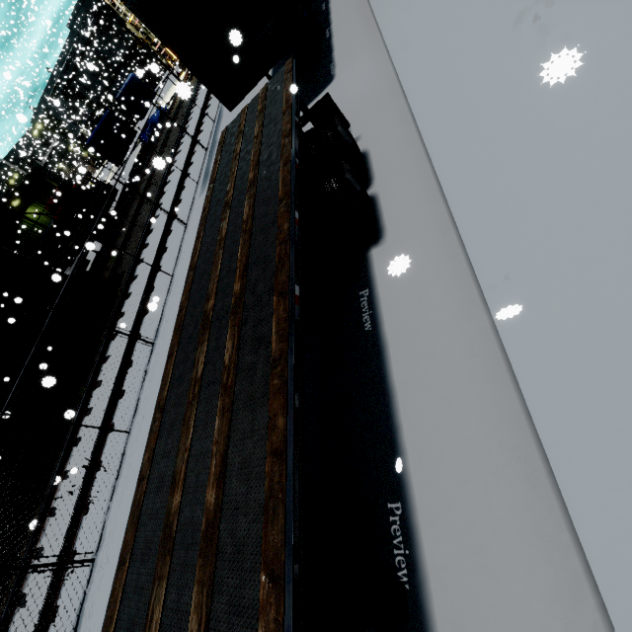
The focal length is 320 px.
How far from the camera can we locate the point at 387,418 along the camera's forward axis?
345 centimetres

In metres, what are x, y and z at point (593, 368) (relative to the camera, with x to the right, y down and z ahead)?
(1.88, 0.36, 2.14)

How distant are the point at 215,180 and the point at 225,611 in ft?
18.8

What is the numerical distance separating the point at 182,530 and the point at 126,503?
4242mm

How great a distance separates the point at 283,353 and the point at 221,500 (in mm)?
1156

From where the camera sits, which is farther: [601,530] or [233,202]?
[233,202]

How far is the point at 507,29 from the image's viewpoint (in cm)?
401

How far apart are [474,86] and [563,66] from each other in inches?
122

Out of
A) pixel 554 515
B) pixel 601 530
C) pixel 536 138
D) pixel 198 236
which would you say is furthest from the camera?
pixel 198 236

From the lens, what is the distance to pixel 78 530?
19.8 feet

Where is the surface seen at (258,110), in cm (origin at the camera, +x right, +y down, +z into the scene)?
(-102, -365, 561)

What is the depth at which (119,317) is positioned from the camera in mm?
10047

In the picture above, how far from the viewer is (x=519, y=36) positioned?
382cm

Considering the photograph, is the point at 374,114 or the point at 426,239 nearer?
the point at 426,239

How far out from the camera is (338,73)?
801cm

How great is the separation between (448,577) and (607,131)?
3960 millimetres

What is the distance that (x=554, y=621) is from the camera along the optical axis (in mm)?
2111

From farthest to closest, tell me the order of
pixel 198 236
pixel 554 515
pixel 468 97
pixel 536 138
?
1. pixel 198 236
2. pixel 468 97
3. pixel 536 138
4. pixel 554 515

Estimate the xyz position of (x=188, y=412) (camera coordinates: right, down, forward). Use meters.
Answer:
(-1.25, 0.94, 3.08)

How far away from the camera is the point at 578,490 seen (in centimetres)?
195

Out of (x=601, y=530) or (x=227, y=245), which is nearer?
(x=601, y=530)

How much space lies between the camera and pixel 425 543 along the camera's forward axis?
9.07 feet

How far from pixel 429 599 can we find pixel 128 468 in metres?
5.70
